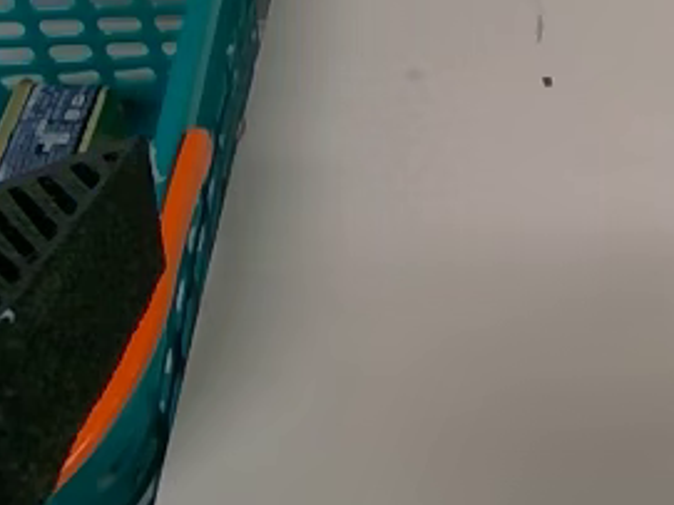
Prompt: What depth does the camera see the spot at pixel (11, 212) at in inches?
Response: 4.6 in

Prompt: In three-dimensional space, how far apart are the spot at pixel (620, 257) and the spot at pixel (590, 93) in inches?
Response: 3.4 in

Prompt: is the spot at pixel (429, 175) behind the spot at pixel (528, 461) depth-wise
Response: yes

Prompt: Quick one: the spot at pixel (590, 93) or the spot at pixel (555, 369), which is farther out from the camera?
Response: the spot at pixel (590, 93)

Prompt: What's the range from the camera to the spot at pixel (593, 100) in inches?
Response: 15.6 in

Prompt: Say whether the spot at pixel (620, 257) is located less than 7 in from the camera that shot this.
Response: no

